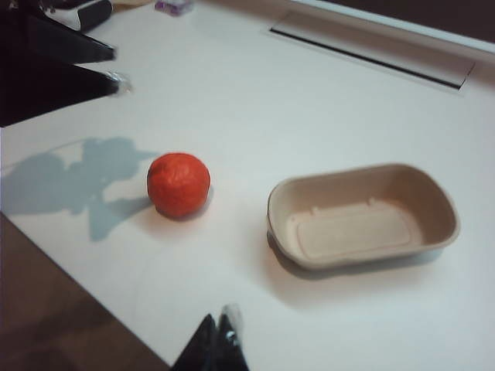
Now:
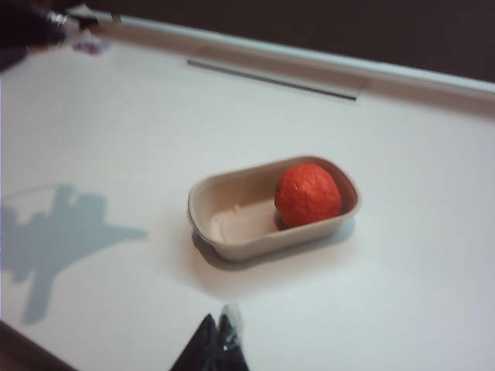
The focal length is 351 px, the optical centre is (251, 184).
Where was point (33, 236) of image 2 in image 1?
[120, 213]
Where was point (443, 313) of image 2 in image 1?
out of view
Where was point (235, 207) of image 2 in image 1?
[313, 209]
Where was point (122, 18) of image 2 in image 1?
out of view
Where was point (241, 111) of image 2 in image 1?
[326, 94]
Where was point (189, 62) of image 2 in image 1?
[272, 30]
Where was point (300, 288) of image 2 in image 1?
[376, 311]
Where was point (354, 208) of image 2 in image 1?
[450, 236]
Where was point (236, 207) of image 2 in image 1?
[314, 209]
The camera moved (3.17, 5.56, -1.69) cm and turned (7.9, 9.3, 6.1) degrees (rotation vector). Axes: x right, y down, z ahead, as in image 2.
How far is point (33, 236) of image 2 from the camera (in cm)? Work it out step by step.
Match in image 1: (120, 213)
Lens distortion: small
Corrected for the turn = (120, 213) rotated by (-7.9, -9.3, -6.1) degrees = (53, 286)
Shift in y = 286 − 236 = 50 px
Pixels from centre = 286 − 184 = 102 px
Depth = (focal length × move down − pixels from centre × move ahead) ÷ shift = (351 × 5.56 − 102 × (-1.69)) ÷ 50 = (1951.56 − (-172.38)) ÷ 50 = 2123.94 ÷ 50 = 42.5 cm
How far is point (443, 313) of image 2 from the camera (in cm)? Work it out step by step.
Match in image 1: out of view, so can't triangulate
Depth ≈ 34.1 cm
